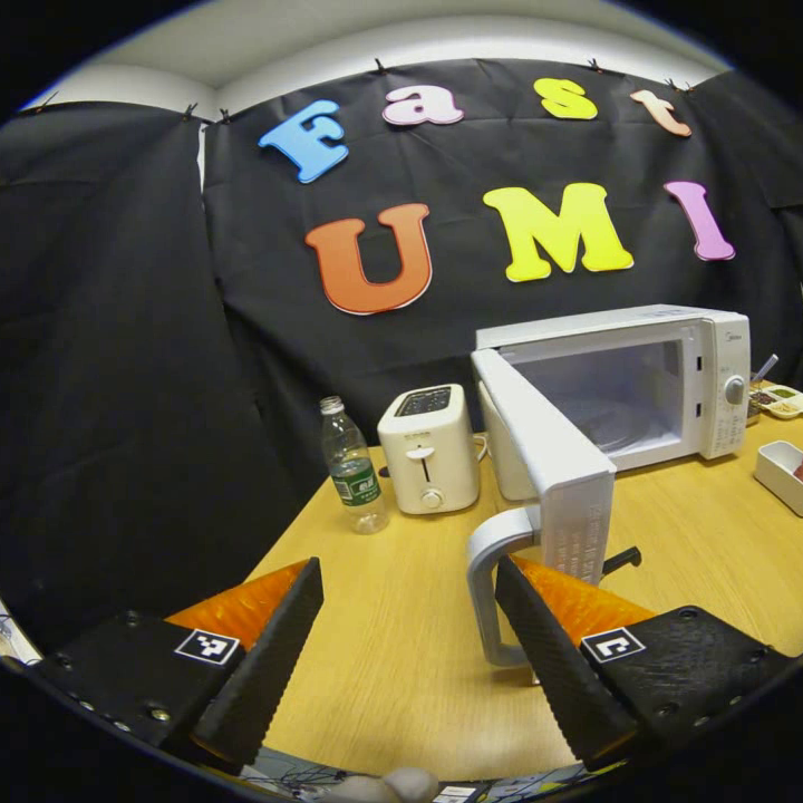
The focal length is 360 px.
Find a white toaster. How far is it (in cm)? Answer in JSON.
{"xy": [427, 438], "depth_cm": 44.1}
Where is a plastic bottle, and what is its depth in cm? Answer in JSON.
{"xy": [344, 442], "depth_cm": 43.2}
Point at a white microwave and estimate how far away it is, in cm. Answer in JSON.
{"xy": [640, 369], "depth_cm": 51.9}
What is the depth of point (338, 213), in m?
0.73
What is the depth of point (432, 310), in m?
0.78
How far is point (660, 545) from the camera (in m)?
0.29
